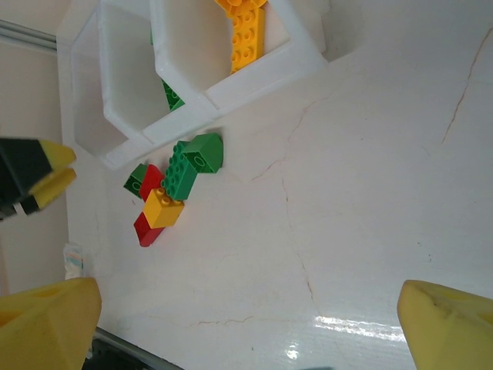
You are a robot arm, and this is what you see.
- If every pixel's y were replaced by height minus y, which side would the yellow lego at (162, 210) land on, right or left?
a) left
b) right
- a)
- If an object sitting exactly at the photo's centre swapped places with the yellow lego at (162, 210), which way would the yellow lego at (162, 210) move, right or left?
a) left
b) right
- b)
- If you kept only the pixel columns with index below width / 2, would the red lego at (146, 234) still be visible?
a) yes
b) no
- a)
